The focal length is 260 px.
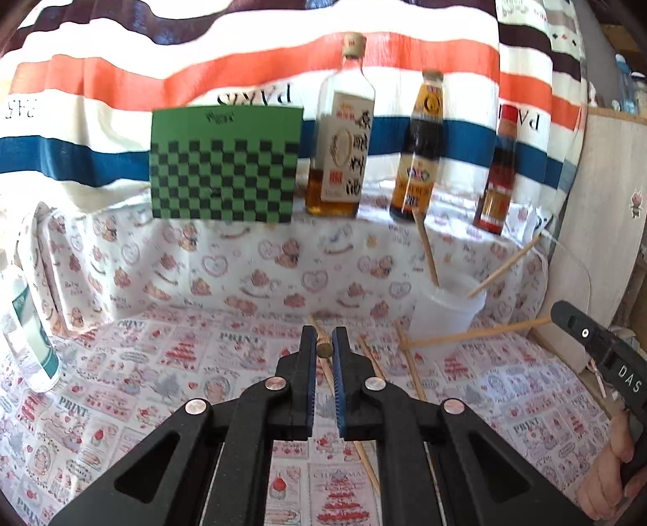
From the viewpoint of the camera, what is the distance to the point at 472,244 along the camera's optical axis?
0.357 m

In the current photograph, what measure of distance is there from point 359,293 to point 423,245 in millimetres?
139

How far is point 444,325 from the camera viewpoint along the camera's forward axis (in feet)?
0.950

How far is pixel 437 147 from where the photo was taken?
0.326 m

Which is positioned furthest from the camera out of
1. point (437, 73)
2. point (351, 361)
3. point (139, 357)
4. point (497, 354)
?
point (497, 354)

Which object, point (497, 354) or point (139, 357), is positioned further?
point (497, 354)

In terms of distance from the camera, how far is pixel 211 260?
31.0cm

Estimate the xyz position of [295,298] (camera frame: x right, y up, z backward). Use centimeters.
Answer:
(-3.9, -4.9, -35.0)

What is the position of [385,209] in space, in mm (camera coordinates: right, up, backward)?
(104, 90, -416)

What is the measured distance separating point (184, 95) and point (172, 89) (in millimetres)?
27

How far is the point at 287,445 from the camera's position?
18.5cm

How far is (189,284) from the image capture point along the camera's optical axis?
32.0 centimetres

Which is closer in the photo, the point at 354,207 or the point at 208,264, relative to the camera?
the point at 208,264

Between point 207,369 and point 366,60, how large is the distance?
17.63 inches

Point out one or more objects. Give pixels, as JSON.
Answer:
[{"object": "chopstick", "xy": [322, 350]}]

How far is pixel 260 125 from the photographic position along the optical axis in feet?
0.762

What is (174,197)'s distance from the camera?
25.4cm

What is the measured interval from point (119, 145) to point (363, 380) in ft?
1.305
